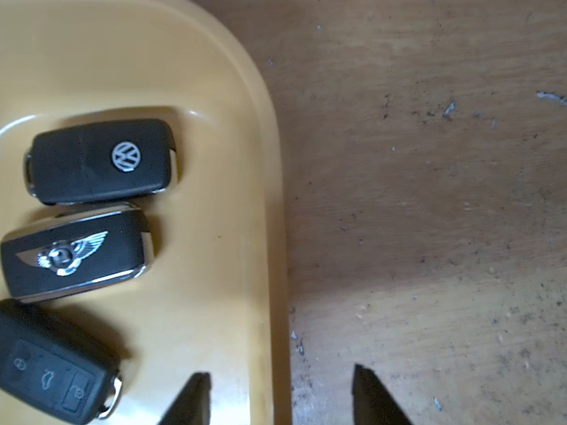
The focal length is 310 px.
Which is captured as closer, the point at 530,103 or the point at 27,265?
the point at 27,265

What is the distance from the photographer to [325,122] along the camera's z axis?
160 mm

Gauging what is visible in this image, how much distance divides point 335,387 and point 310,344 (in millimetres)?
24

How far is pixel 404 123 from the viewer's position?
16.2cm

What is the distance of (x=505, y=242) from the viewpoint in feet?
0.534

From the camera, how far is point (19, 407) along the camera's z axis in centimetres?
14.2

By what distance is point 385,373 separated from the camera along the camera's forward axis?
15.8cm

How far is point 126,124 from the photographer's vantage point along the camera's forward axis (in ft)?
0.443

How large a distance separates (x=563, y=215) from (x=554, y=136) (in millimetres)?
38

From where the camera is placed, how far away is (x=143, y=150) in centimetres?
13.5

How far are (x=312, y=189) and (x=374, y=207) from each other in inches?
1.29

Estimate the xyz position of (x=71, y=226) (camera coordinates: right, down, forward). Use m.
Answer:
(-0.091, 0.005, 0.131)

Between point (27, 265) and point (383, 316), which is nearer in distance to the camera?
point (27, 265)

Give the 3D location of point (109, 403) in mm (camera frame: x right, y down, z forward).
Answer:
(-82, 84, 144)

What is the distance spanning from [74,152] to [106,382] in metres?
0.096

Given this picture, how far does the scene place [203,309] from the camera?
151 millimetres
